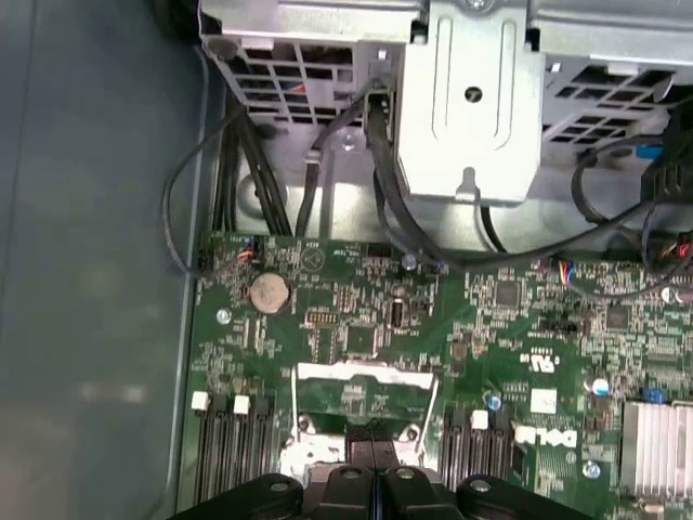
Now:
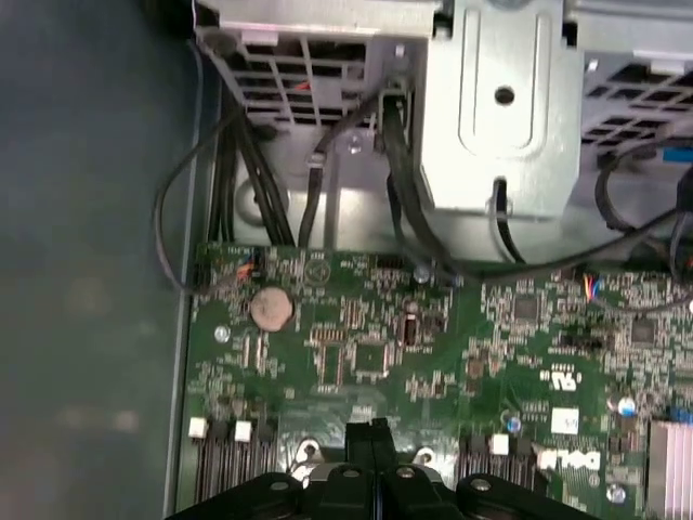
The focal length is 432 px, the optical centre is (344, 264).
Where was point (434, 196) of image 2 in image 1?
[410, 184]
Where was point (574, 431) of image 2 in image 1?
[552, 411]
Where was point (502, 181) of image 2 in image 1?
[471, 170]
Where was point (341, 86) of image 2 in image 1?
[333, 87]
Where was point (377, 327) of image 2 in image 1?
[367, 311]
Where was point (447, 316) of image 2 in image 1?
[433, 302]
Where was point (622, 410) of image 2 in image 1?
[596, 390]
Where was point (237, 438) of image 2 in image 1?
[236, 411]
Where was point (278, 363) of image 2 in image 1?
[275, 344]
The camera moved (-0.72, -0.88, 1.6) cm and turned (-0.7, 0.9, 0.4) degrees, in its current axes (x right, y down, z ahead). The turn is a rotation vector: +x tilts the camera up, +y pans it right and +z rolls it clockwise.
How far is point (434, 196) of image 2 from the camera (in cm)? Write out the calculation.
Match in image 1: (410, 184)
Lens distortion: small
With the camera's turn undone = (410, 184) rotated by (0.7, -0.9, -0.4) degrees = (403, 178)
Shift in x = 403 - 434 = -31 px
Pixels from centre = 403 - 344 = 59 px
Depth = (focal length * move right - pixels from centre * move ahead) / shift = (432 * (-0.72) - 59 * 1.6) / (-31) = (-311.04 - 94.4) / (-31) = -405.44 / (-31) = 13.1 cm
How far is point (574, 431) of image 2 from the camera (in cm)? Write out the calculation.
Match in image 1: (552, 411)
Lens distortion: small
With the camera's turn undone = (552, 411) rotated by (0.7, -0.9, -0.4) degrees = (544, 403)
Shift in x = 544 - 574 = -30 px
Pixels from centre = 544 - 344 = 200 px
Depth = (focal length * move right - pixels from centre * move ahead) / shift = (432 * (-0.72) - 200 * 1.6) / (-30) = (-311.04 - 320) / (-30) = -631.04 / (-30) = 21.0 cm
